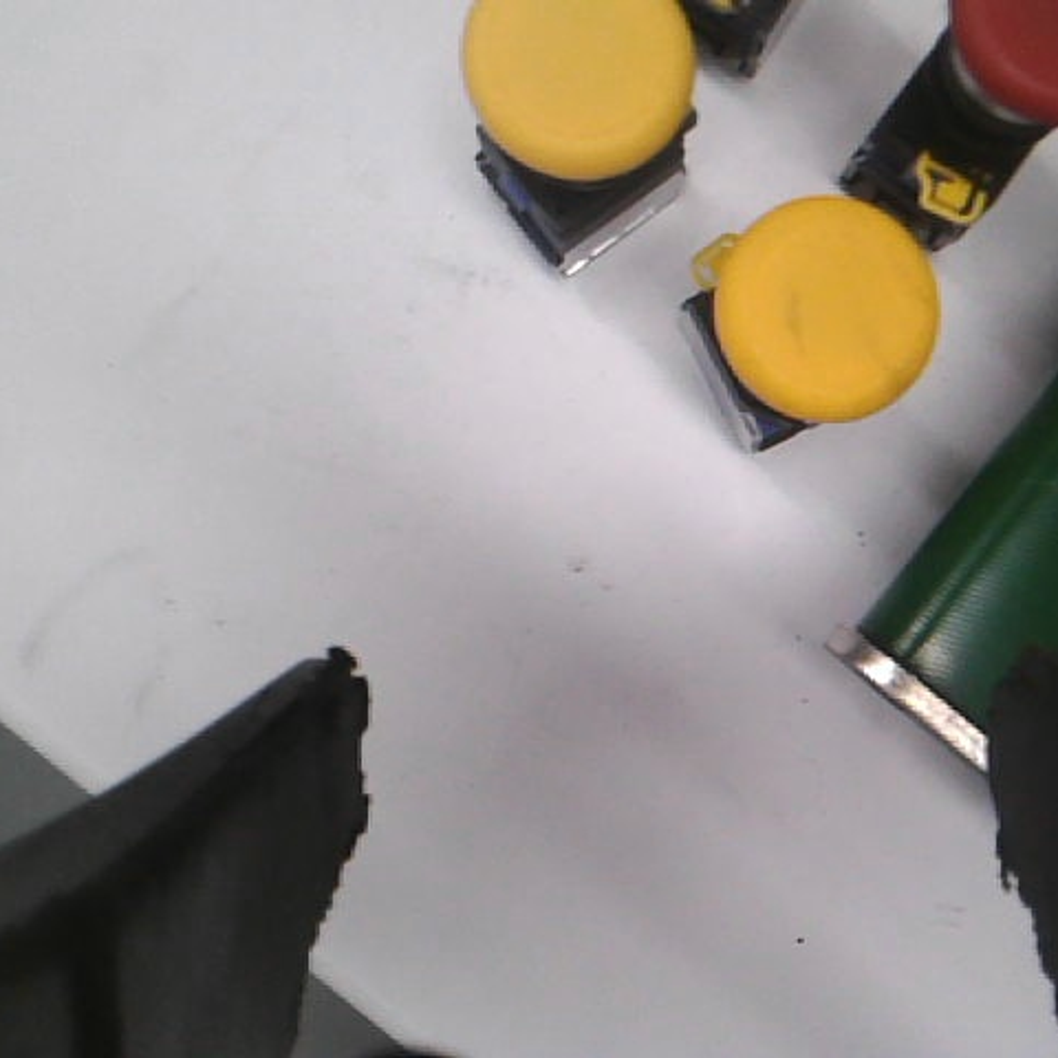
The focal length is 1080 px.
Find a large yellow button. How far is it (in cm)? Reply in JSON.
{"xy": [580, 87], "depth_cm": 17.5}
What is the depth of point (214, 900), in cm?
8.0
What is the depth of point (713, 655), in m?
0.25
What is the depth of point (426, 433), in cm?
24.6
